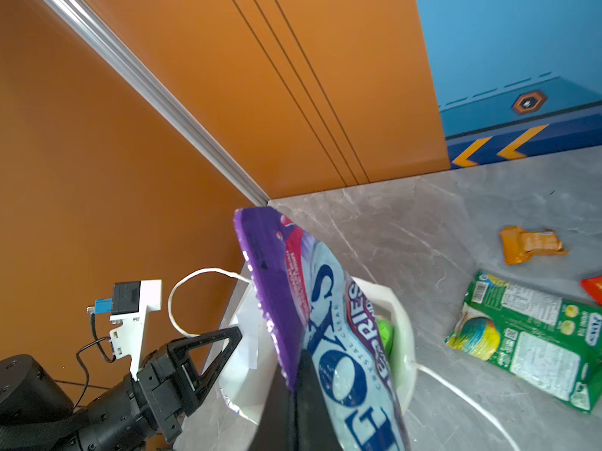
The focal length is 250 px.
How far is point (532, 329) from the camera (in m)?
0.36
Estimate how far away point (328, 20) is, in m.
0.44
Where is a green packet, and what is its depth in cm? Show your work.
Location: (548, 337)
Edges: (520, 377), (554, 295)
Span in the image = sqrt((554 - 520)**2 + (377 - 295)**2) = 89 px
Physical span ~ 12.1 cm
Distance from the camera = focal length * physical span / span in the image = 250 * 12.1 / 89 = 34.0 cm
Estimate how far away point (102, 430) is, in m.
0.22
